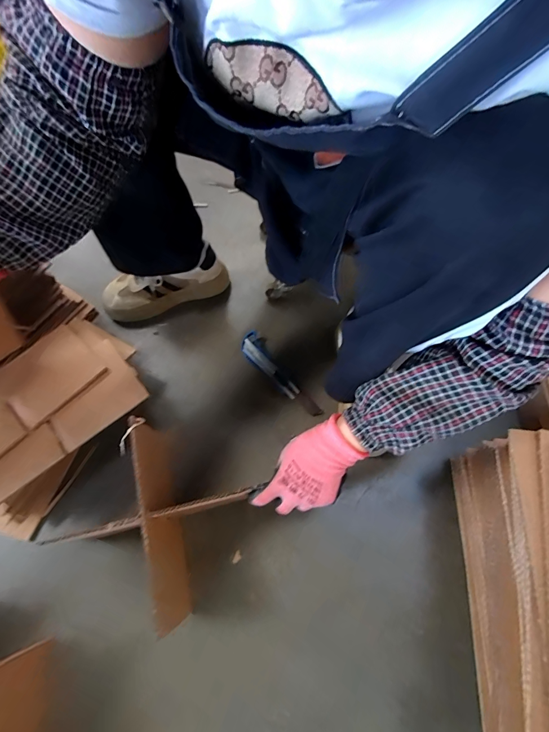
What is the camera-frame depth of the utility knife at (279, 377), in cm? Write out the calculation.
Opposite edges: (246, 334), (313, 416)
Real span across the view ~ 19.1 cm
Apparent span = sqrt((313 - 246)**2 + (416 - 334)**2) = 106 px
Focal length ~ 330 px
Depth = focal length * real span / apparent span = 330 * 19.1 / 106 = 59.5 cm
